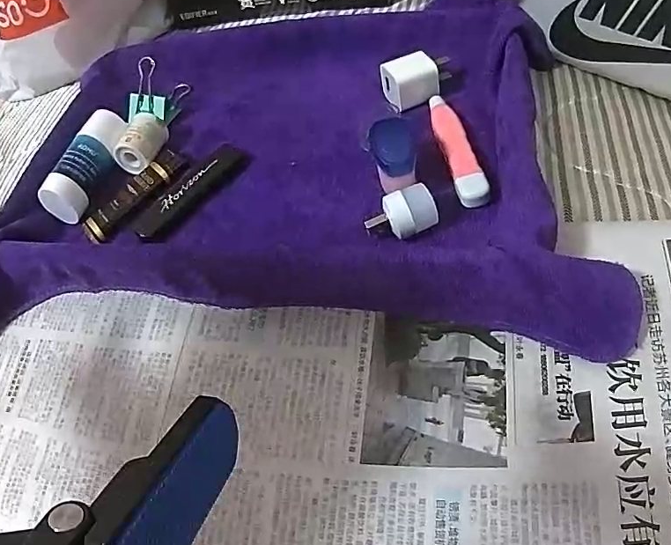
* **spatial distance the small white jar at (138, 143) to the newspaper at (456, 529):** 290 mm.
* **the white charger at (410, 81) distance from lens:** 311 mm.
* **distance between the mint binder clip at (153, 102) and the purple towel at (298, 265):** 214 mm.
